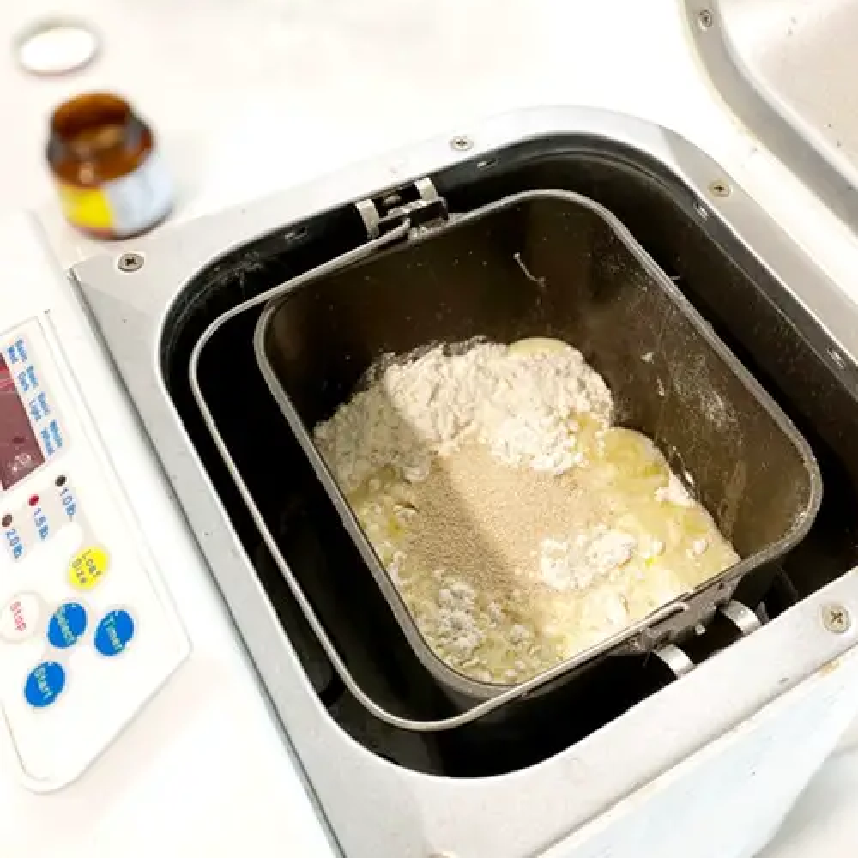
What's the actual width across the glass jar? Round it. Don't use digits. Five centimetres.
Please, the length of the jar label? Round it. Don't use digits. Five centimetres.
